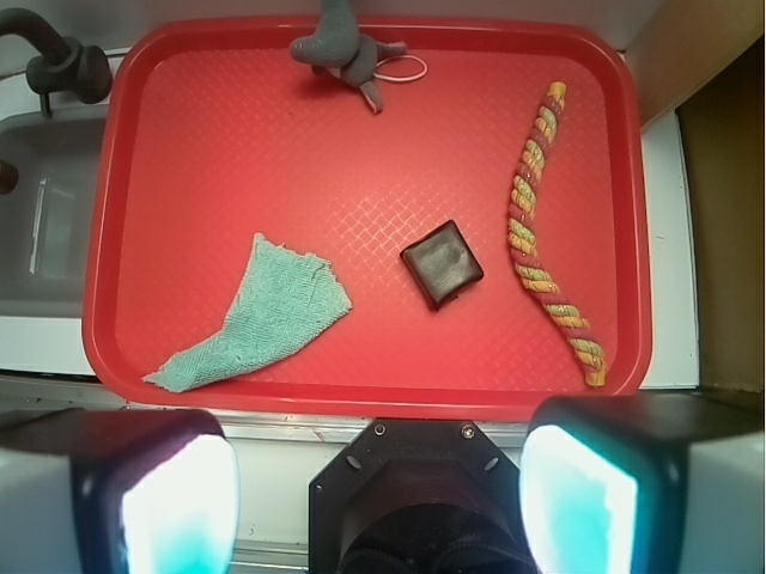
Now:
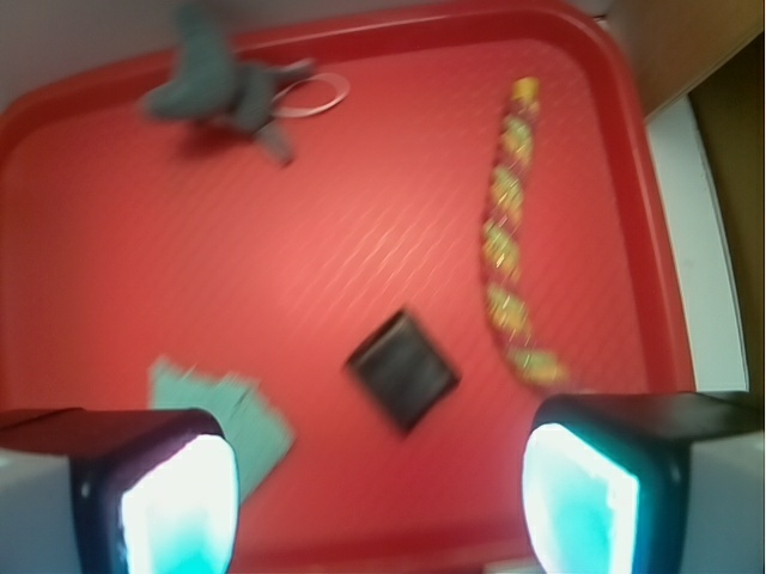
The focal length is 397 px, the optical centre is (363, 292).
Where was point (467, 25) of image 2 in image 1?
[522, 39]
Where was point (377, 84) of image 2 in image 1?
[451, 69]
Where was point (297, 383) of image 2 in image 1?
[358, 268]
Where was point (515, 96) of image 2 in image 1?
[549, 93]
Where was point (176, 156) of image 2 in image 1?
[293, 93]
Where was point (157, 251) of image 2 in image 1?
[269, 157]
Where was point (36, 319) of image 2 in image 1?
[162, 191]
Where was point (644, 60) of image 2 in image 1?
[646, 83]
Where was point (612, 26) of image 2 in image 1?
[628, 59]
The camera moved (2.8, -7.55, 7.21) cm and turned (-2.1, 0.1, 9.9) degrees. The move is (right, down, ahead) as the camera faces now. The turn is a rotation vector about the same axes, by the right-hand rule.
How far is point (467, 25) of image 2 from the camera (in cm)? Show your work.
In image 1: (522, 39)
Lens distortion: too large to triangulate
Depth ≈ 21.4 cm
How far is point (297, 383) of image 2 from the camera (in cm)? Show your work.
In image 1: (358, 268)
Lens distortion: small
With the camera's turn undone = (358, 268) rotated by (2.1, -0.1, -9.9) degrees = (352, 255)
Disparity in y = 255 - 383 = -128 px
Pixels from centre = 255 - 292 = -37 px
Depth = (focal length · move down - pixels from centre · move ahead) / disparity = (397 · (-7.55) - (-37) · 7.21) / (-128) = (-2997.35 - (-266.77)) / (-128) = -2730.58 / (-128) = 21.3 cm
